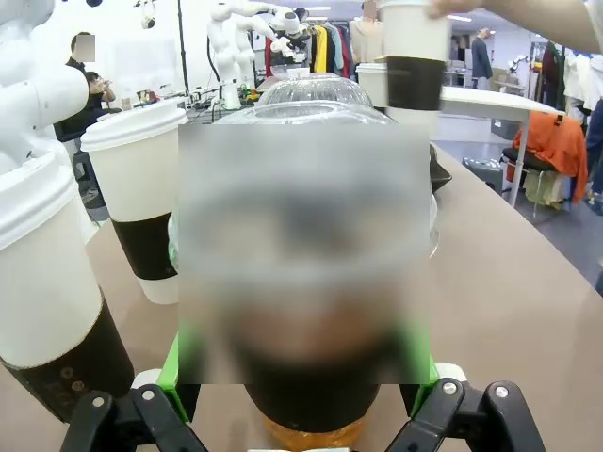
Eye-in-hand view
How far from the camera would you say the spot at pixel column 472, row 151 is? 361.7 centimetres
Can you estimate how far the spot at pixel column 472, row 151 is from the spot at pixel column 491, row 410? 417.9 centimetres
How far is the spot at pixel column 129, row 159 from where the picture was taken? 21.2 centimetres
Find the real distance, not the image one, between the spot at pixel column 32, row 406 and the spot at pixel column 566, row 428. 38.7 centimetres
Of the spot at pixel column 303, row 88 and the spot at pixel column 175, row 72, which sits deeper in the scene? the spot at pixel column 175, row 72
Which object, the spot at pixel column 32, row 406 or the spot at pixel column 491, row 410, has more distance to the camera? the spot at pixel column 32, row 406
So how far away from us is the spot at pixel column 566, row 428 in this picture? 14.8 centimetres
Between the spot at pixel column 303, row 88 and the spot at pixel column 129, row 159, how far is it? 12.7 centimetres
